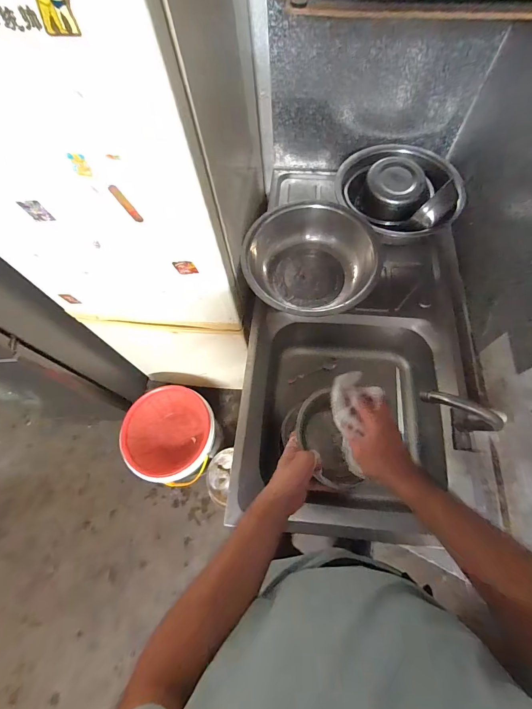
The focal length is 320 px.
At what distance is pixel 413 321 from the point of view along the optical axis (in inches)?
31.73

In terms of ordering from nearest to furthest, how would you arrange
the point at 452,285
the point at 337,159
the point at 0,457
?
the point at 452,285 → the point at 337,159 → the point at 0,457

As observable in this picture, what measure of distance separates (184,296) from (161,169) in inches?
15.73

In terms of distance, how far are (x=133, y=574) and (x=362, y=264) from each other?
147.2 centimetres

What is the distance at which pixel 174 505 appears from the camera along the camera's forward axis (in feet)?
4.725

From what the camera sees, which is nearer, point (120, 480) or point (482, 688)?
point (482, 688)

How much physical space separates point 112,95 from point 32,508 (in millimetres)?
1699

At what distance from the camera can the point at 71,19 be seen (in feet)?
0.986

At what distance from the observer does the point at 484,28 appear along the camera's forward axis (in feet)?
2.183

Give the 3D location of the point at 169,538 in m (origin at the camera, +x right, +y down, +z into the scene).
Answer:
(-0.398, 0.756, 1.399)

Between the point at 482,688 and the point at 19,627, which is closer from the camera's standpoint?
the point at 482,688

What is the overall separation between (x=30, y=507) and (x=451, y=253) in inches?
75.26

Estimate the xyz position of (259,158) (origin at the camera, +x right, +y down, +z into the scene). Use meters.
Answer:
(-0.018, -0.635, 0.995)

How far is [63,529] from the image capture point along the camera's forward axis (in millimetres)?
1429

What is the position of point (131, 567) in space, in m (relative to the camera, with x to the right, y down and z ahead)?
(-0.540, 0.855, 1.376)

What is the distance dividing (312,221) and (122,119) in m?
0.514

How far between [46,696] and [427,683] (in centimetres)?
162.6

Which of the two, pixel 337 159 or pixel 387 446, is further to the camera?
pixel 337 159

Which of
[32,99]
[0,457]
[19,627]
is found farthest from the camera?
[0,457]

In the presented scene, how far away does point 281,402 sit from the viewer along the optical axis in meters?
0.896

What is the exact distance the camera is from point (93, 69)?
0.338 m

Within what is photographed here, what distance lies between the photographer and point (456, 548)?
1.218 feet

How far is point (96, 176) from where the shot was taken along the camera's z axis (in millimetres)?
468
